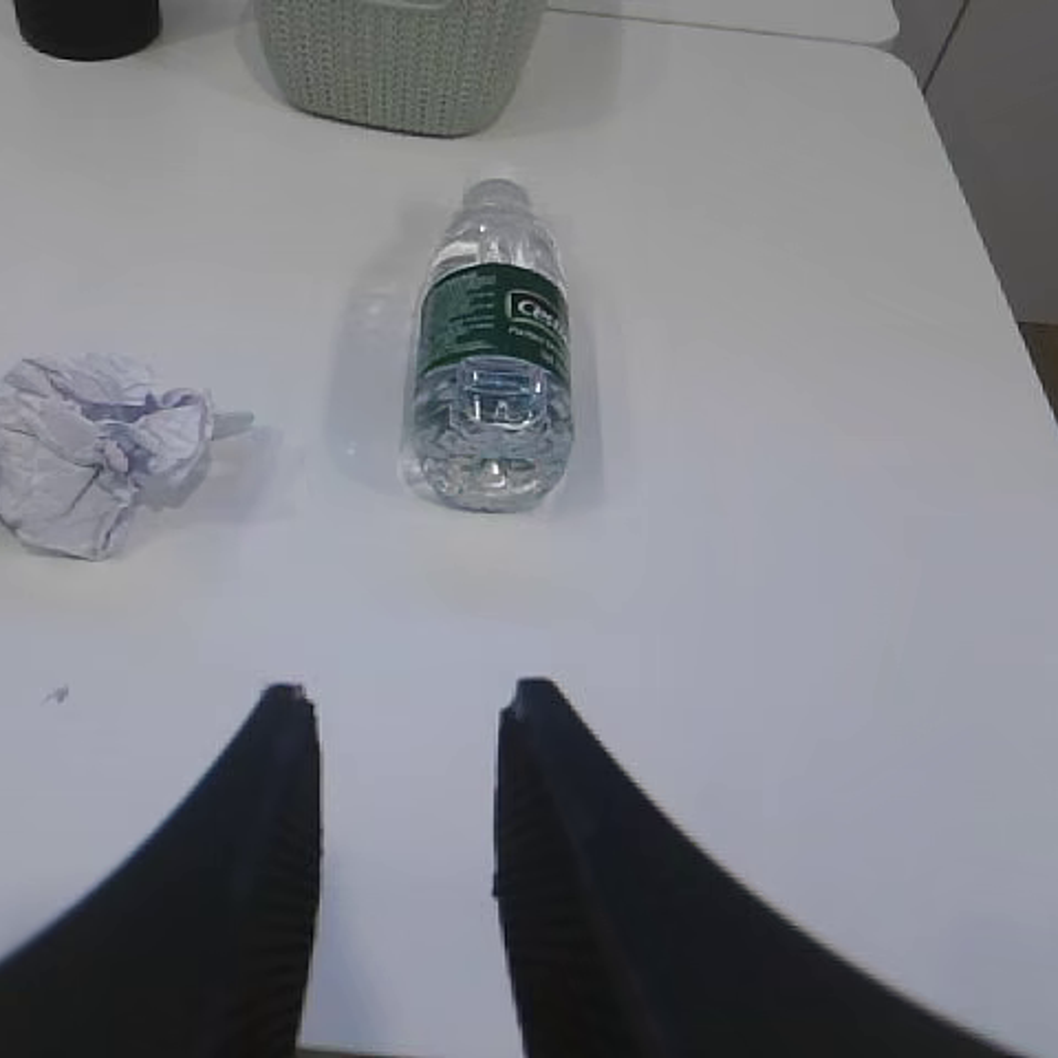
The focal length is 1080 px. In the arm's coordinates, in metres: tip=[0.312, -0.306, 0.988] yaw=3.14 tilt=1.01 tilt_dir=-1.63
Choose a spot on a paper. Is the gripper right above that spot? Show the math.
Paper: at (80, 446)
Where the gripper would land: (332, 1007)
Offset right in the image ≈ -0.089 m
Offset up in the image ≈ 0.169 m
Image right, in the arm's axes = (cos(yaw), sin(yaw)) = (cos(3.14), sin(3.14)) = (-1.000, 0.002)
Image up, in the arm's axes = (-sin(yaw), cos(yaw)) = (-0.002, -1.000)
Move = offset right × image right + offset up × image up = -0.089 × (-1.000, 0.002) + 0.169 × (-0.002, -1.000) = (0.089, -0.169) m
New position = tip + move = (0.312, -0.306) + (0.089, -0.169) = (0.401, -0.475) m
Distance to move = √(0.089² + (-0.169)²) = 0.191 m
Lined up (within 0.02 m)? 0.191 ≥ 0.02, so no
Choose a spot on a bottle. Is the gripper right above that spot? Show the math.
Bottle: at (490, 408)
Where the gripper would land: (332, 1007)
Offset right in the image ≈ 0.052 m
Offset up in the image ≈ 0.189 m
Image right, in the arm's axes = (cos(yaw), sin(yaw)) = (cos(3.14), sin(3.14)) = (-1.000, 0.002)
Image up, in the arm's axes = (-sin(yaw), cos(yaw)) = (-0.002, -1.000)
Move = offset right × image right + offset up × image up = 0.052 × (-1.000, 0.002) + 0.189 × (-0.002, -1.000) = (-0.052, -0.189) m
New position = tip + move = (0.312, -0.306) + (-0.052, -0.189) = (0.260, -0.495) m
Distance to move = √((-0.052)² + (-0.189)²) = 0.196 m
Lined up (within 0.02 m)? 0.196 ≥ 0.02, so no
